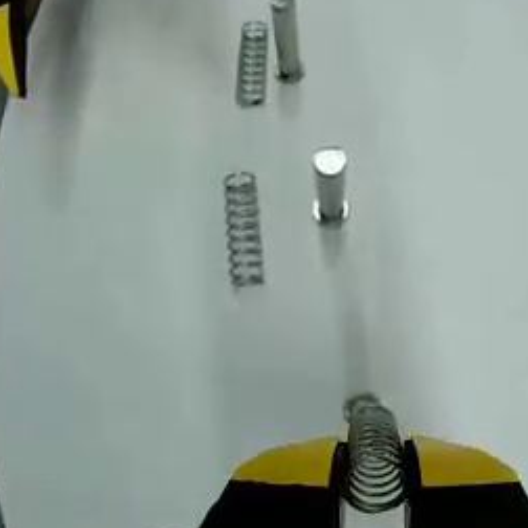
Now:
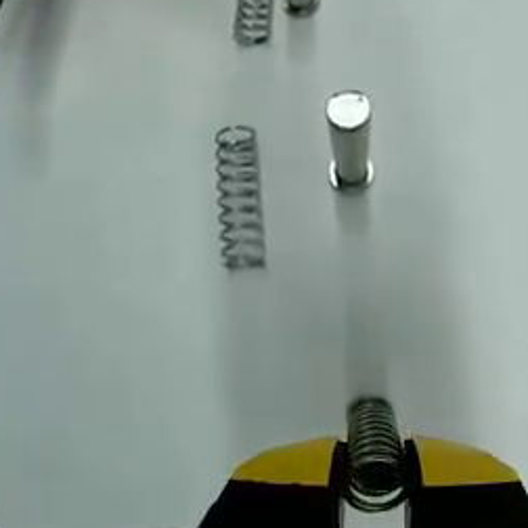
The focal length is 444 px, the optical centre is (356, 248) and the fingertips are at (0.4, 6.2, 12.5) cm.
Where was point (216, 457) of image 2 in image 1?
[214, 462]
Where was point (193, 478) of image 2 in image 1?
[189, 484]
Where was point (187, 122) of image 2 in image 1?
[195, 168]
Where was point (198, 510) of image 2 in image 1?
[197, 511]
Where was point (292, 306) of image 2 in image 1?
[285, 317]
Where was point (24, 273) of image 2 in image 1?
[50, 294]
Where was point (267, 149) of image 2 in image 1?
[264, 191]
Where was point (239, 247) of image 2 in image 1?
[243, 268]
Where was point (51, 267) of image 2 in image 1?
[77, 288]
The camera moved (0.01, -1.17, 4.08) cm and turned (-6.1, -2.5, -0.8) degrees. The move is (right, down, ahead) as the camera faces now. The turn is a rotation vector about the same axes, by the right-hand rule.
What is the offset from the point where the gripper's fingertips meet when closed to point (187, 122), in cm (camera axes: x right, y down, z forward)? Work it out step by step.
In image 1: (195, 168)
Lens distortion: too large to triangulate
Estimated depth: about 17.2 cm
Right of the camera: about -7.1 cm
Down from the camera: about -5.3 cm
From the fingertips = (right, down, depth) - fingertips = (-7.1, -5.3, 17.2) - (0.4, 6.2, 12.5) = (-7.5, -11.5, 4.7) cm
Between the fingers? no
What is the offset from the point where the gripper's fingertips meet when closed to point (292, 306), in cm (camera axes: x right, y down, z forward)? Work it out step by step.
In image 1: (285, 317)
Lens distortion: small
Corrected for the turn = (285, 317) rotated by (6.1, 2.5, 0.8) degrees = (305, 268)
Disparity in y = 268 - 306 = -38 px
Pixels from centre = 268 - 248 = 20 px
Depth = (focal length * move down - pixels from centre * move ahead) / disparity = (444 * (-1.17) - 20 * 4.08) / (-38) = (-519.48 - 81.6) / (-38) = -601.08 / (-38) = 15.8 cm
Right of the camera = (x - centre x) * depth / focal length = (292 - 356) * 15.8 / 444 = -2.3 cm
Down from the camera = (y - centre y) * depth / focal length = (306 - 248) * 15.8 / 444 = 2.1 cm
From the fingertips = (right, down, depth) - fingertips = (-2.3, 2.1, 15.8) - (0.4, 6.2, 12.5) = (-2.7, -4.1, 3.3) cm
Between the fingers? no
